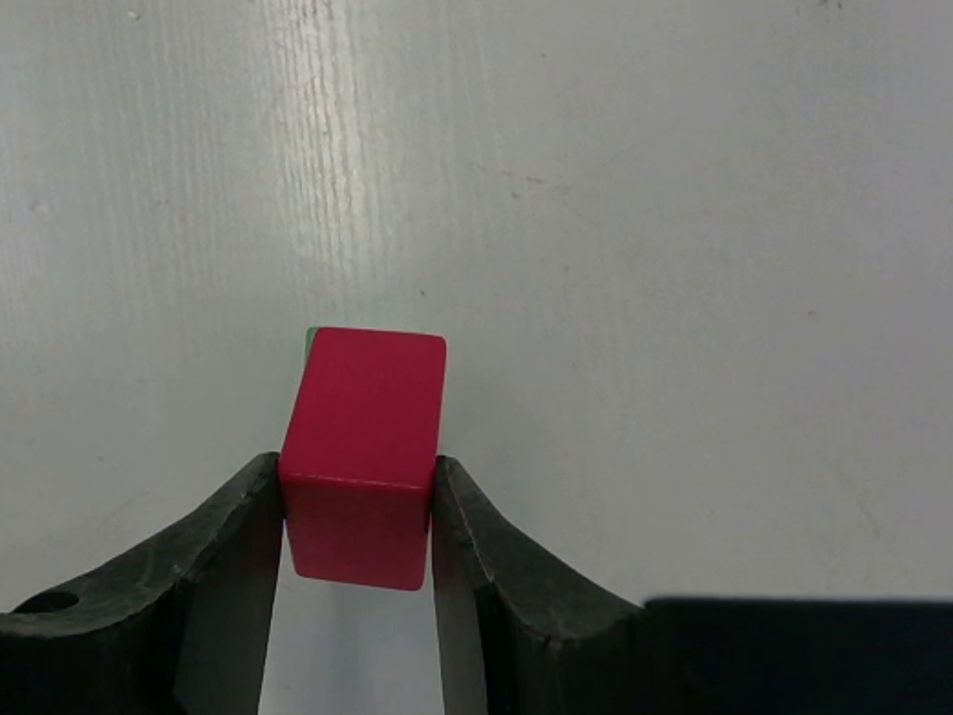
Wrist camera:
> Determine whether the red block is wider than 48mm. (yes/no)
no
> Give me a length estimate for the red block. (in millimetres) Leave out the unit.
56
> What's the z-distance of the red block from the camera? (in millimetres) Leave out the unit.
140
